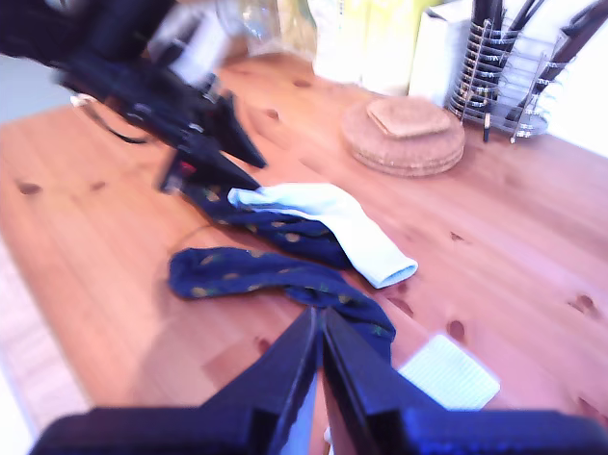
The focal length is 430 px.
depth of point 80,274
About 46.6 centimetres.

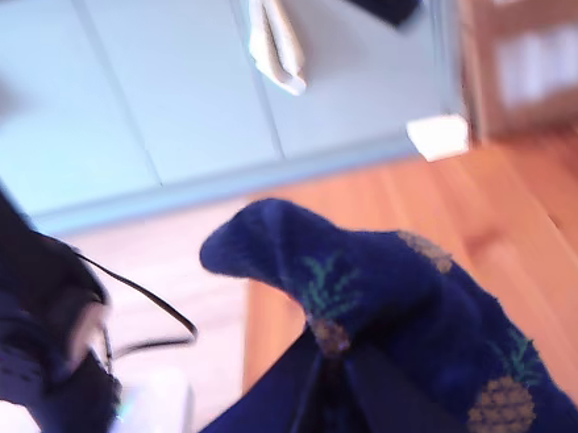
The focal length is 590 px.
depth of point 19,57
About 193.3 centimetres.

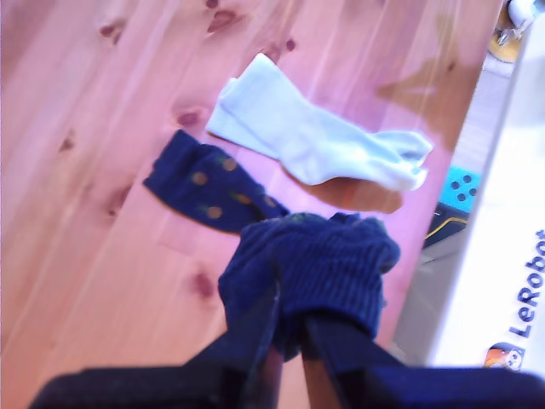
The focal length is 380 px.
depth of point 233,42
About 45.8 centimetres.

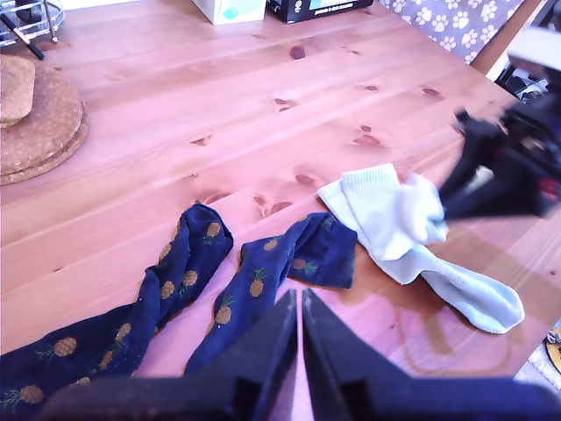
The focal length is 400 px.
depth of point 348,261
About 40.4 centimetres.

